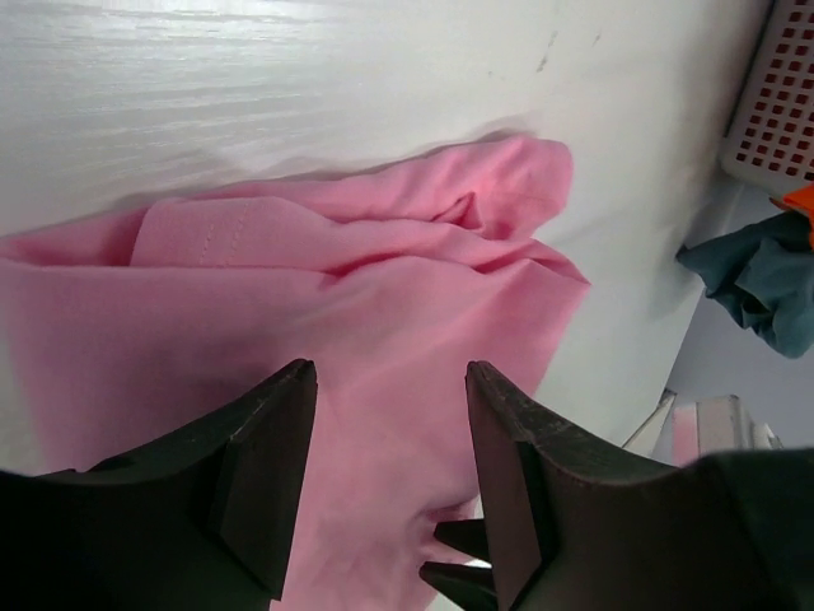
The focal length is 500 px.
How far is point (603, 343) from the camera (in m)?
0.443
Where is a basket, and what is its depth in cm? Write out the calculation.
Position in the image: (776, 102)
Edge pixels: (766, 27), (766, 191)
Span in the image = 191 - 27 = 164 px
Physical span ≈ 12.7 cm
Distance from the camera = focal length * physical span / span in the image = 500 * 12.7 / 164 = 38.7 cm
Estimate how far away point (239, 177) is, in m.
0.144
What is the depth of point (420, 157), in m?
0.192
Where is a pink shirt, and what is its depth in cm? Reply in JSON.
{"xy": [318, 318], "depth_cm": 16.7}
